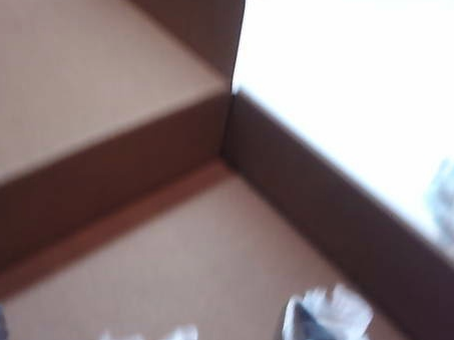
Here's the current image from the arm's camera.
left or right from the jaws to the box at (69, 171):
left
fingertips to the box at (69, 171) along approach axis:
5 inches
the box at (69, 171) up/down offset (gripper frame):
2 inches down
